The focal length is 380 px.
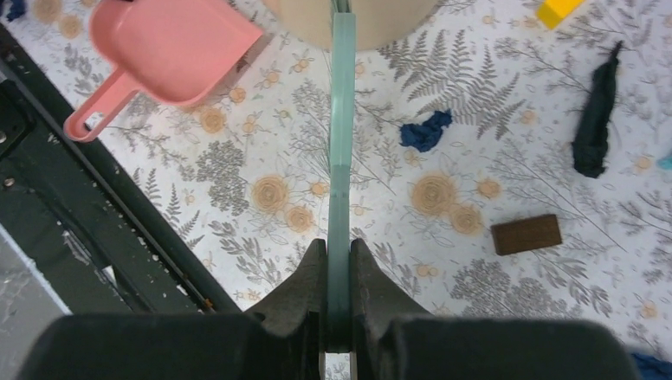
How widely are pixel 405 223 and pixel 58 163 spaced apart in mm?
409

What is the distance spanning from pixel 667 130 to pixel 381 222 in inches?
11.39

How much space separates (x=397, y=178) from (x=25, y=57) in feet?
1.54

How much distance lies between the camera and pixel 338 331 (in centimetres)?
11.5

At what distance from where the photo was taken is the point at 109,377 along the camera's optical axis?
0.03 meters

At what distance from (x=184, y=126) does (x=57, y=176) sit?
16.8 cm

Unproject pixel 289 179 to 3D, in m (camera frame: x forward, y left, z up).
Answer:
(0.404, 0.049, 0.011)

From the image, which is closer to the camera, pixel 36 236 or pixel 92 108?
pixel 92 108

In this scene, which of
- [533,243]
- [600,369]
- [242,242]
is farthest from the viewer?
[242,242]

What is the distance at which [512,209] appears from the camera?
371 mm

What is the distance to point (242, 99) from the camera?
41.6 centimetres

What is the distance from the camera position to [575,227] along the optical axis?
0.36m

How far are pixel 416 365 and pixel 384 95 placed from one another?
38.3 centimetres

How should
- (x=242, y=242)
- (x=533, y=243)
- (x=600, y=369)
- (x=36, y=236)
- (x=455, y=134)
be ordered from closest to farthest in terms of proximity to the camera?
(x=600, y=369), (x=533, y=243), (x=455, y=134), (x=242, y=242), (x=36, y=236)

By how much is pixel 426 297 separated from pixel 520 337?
0.37 meters

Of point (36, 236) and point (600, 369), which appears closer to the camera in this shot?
point (600, 369)

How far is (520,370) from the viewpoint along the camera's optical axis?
0.03m

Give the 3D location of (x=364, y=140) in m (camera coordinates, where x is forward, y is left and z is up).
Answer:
(0.395, -0.030, 0.051)

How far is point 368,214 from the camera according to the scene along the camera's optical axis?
390 mm

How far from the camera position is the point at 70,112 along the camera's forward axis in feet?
1.47

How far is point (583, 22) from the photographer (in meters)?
0.37

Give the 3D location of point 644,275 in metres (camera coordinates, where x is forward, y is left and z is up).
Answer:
(0.350, -0.298, -0.083)

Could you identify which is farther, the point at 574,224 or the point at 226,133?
the point at 226,133
